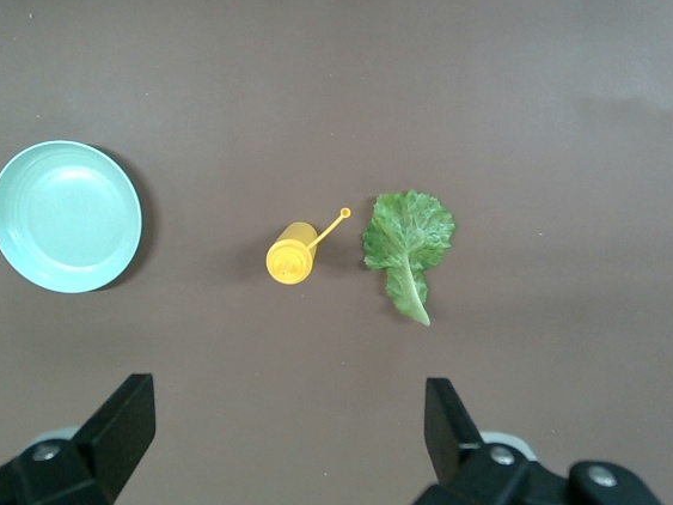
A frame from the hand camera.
Is advancing the gripper 80 centimetres too little to take its fingertips up to the green lettuce leaf? True or false? false
Does the gripper's current heading miss the yellow squeeze bottle by a distance exceeding 5 centimetres? True or false? false
Relative to the gripper, is the green lettuce leaf on the left side? True or false? false
